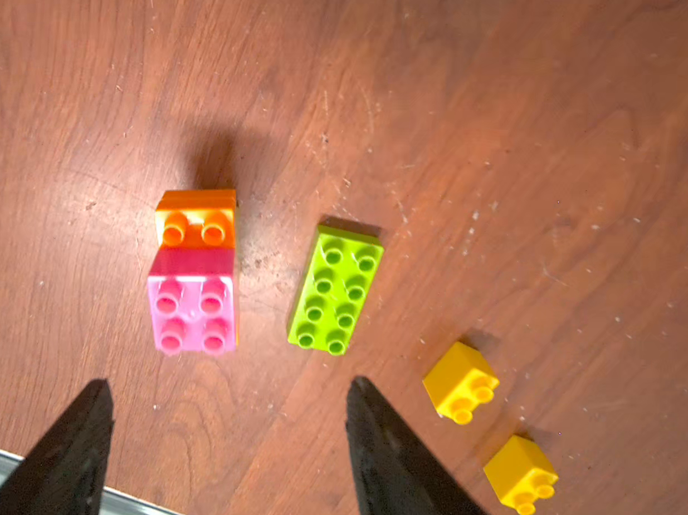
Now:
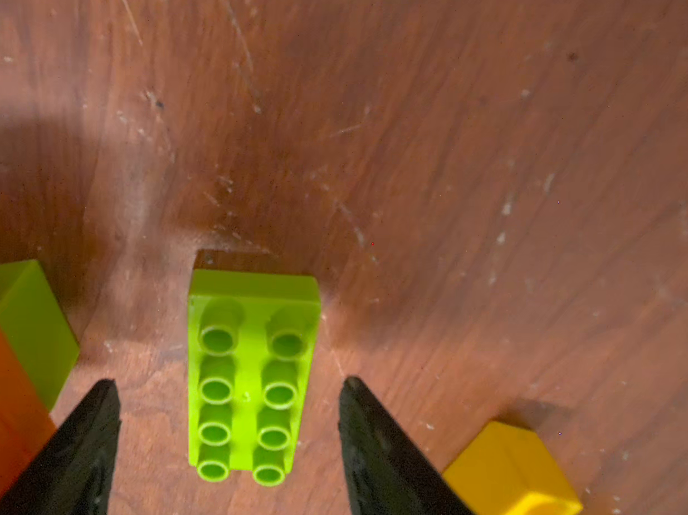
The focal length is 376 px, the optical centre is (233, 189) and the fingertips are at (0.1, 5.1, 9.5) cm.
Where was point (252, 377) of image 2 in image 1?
[340, 285]
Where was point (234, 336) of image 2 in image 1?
[341, 256]
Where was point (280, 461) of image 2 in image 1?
[343, 339]
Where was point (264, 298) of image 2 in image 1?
[355, 241]
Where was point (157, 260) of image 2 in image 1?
[301, 216]
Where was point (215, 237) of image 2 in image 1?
[334, 209]
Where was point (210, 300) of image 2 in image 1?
[329, 238]
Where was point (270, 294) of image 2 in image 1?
[359, 239]
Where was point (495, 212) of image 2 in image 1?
[469, 217]
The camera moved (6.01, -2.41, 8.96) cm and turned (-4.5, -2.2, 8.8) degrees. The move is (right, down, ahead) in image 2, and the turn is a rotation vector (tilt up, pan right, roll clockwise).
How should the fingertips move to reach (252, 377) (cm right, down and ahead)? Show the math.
Match in image 1: (340, 285)
Lens distortion: small
With the camera's turn undone = (340, 285) rotated by (4.5, 2.2, -8.8) degrees = (365, 237)
Shift in y = 237 - 377 = -140 px
Pixels from centre = 237 - 189 = 48 px
Depth = (focal length * move down - pixels from centre * move ahead) / shift = (376 * (-2.41) - 48 * 8.96) / (-140) = (-906.16 - 430.08) / (-140) = -1336.24 / (-140) = 9.5 cm
Right of the camera: about 0.5 cm
Down from the camera: about 4.5 cm
Offset = (right, down, depth) - fingertips = (0.5, 4.5, 9.5) - (0.1, 5.1, 9.5) = (0.4, -0.6, 0.0) cm
Between the fingers? yes
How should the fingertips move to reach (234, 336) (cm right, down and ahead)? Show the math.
Match in image 1: (341, 256)
Lens distortion: small
With the camera's turn undone = (341, 256) rotated by (4.5, 2.2, -8.8) degrees = (362, 208)
Shift in x = 362 - 234 = 128 px
Pixels from centre = 362 - 233 = 129 px
Depth = (focal length * move right - pixels from centre * move ahead) / shift = (376 * 6.01 - 129 * 8.96) / 128 = (2259.76 - 1155.84) / 128 = 1103.92 / 128 = 8.6 cm
Right of the camera: about 0.0 cm
Down from the camera: about 3.2 cm
Offset = (right, down, depth) - fingertips = (0.0, 3.2, 8.6) - (0.1, 5.1, 9.5) = (-0.1, -1.9, -0.9) cm
Between the fingers? no
